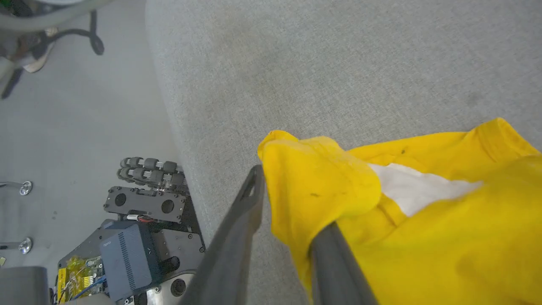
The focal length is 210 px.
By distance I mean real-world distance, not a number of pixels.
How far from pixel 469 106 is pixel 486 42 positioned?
0.063m

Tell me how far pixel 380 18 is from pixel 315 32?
56 mm

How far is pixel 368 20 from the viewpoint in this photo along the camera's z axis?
0.586 feet

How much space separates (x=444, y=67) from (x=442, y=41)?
0.082 feet

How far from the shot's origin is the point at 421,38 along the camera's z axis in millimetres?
164

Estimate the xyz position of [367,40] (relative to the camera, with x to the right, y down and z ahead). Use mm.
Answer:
(81, -93, 173)

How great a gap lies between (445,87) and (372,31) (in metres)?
0.073

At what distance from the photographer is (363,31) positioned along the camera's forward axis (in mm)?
176

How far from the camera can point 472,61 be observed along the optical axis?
0.497 feet

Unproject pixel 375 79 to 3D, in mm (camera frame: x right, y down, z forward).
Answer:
(82, -57, 163)

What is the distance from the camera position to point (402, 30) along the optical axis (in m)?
0.170

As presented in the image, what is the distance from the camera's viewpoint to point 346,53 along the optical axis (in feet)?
0.575

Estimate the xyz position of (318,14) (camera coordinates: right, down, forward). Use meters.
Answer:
(0.044, -0.127, 0.192)

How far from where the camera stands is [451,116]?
5.65 inches

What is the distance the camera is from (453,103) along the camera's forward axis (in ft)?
0.476

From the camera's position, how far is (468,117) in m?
0.141
